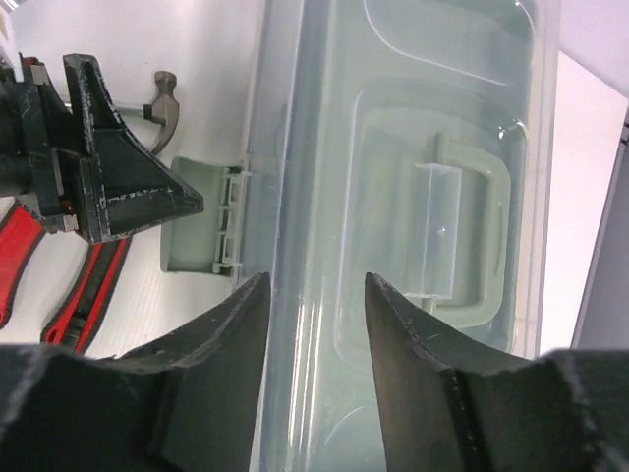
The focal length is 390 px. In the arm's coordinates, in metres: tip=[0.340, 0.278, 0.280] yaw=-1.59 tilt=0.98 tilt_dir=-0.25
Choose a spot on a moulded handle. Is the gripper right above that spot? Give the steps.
Moulded handle: at (496, 236)
Spot straight below the gripper: (278, 276)
Error right in the image ≈ 0.140 m
Error up in the image ≈ 0.023 m
Image right, in the arm's axes = (cos(yaw), sin(yaw)) = (cos(-1.59), sin(-1.59)) = (-0.019, -1.000)
Image up, in the arm's axes = (-sin(yaw), cos(yaw)) = (1.000, -0.019)
Move = error right × image right + error up × image up = 0.140 × (-0.019, -1.000) + 0.023 × (1.000, -0.019) = (0.020, -0.140) m
Target = tip + move = (0.340, 0.278) + (0.020, -0.140) = (0.360, 0.138) m
Length of the move = √(0.020² + (-0.140)²) = 0.141 m
Lined up (within 0.02 m)? 0.141 ≥ 0.02, so no
